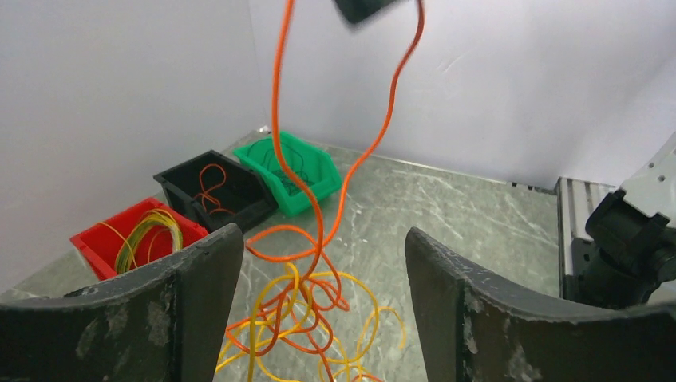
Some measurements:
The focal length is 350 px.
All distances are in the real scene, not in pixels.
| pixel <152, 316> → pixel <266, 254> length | 46.7 cm |
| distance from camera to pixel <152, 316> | 7.7 cm |
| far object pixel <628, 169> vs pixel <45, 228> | Pixel <628, 169> |
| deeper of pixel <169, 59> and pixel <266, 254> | Pixel <169, 59> |
